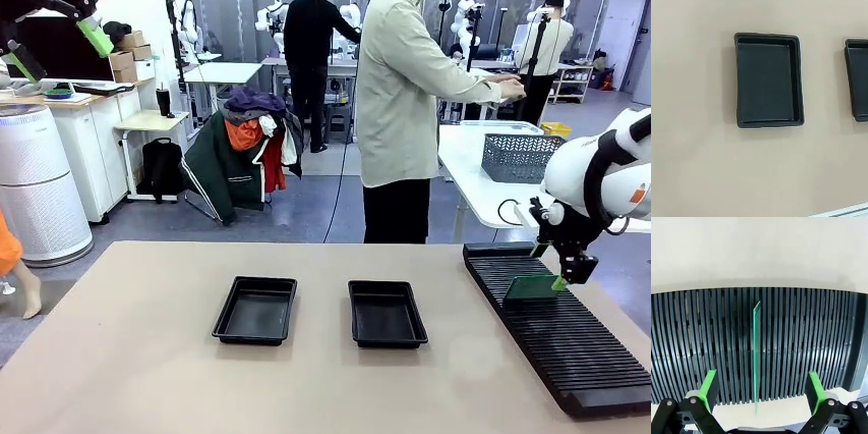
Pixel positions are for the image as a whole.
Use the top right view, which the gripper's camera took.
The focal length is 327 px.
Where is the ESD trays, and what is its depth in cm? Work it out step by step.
Pixel: (770, 80)
Edge pixels: (737, 80), (800, 79)
Size in the image = √((800 − 737)² + (80 − 79)²) = 63 px
Actual size ≈ 13.0 cm
Distance = focal length × actual size / size in the image = 327 × 13.0 / 63 = 67.5 cm
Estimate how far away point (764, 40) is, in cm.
65.4
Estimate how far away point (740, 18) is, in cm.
65.6
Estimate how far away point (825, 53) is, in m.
0.72
